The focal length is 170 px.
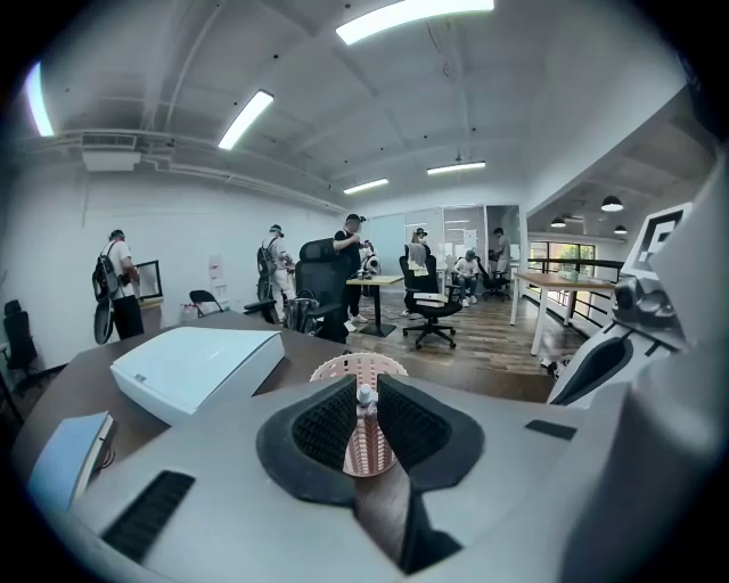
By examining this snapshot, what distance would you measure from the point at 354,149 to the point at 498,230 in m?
4.053

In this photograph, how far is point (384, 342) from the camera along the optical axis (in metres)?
2.059

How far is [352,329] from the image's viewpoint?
2.488m

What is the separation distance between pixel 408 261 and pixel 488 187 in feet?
12.203

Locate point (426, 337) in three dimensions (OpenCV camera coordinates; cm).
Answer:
(76.9, 58.2, 207.9)

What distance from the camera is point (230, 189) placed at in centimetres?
270.4

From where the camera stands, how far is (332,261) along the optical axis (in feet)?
4.154

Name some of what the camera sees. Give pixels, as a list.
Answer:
- pen holder (373, 454)

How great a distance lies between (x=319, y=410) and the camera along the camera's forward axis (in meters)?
0.062

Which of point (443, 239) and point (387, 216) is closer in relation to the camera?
point (443, 239)

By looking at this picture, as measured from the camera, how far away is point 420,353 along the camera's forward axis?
5.656ft

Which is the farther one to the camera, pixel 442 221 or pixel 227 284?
pixel 442 221

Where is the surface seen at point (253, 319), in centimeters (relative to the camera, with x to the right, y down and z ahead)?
(-46.8, 11.5, 64.0)

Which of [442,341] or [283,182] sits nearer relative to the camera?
[442,341]

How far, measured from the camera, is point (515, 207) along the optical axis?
129.62 inches

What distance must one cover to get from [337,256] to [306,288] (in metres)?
0.357

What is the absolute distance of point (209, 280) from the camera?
99.37 inches

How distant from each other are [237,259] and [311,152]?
9.725 ft
